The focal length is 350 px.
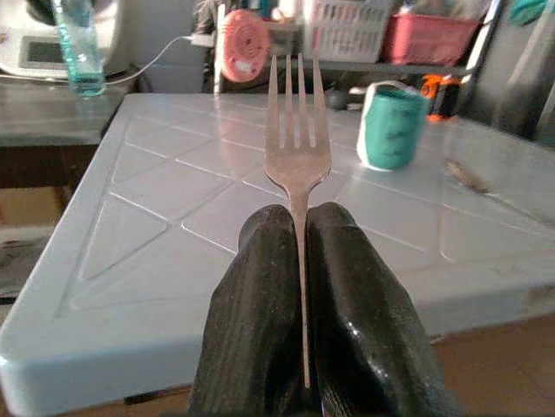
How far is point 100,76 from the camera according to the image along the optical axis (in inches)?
29.30

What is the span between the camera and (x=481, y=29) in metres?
0.955

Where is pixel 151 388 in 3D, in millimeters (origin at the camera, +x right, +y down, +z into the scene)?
(-72, 103, 204)

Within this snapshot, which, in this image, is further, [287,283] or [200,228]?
[200,228]

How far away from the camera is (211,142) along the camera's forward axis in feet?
1.721

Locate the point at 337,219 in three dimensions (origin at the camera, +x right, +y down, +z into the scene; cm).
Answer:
(1.4, 0.2, 8.3)

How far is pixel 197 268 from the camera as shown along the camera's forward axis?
0.845 feet

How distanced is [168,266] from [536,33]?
1058 mm

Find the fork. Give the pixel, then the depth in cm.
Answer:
(296,156), 12.2 cm

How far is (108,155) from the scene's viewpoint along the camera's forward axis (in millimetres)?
461

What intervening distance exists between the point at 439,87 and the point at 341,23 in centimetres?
28.2

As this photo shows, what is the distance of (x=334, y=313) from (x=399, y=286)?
0.014 meters

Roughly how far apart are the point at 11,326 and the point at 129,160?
0.283 metres

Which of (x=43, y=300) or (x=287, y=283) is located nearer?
(x=287, y=283)

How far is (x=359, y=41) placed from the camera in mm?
877

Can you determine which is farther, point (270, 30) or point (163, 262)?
point (270, 30)

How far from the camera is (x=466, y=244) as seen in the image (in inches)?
12.22

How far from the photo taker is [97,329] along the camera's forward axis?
0.664ft
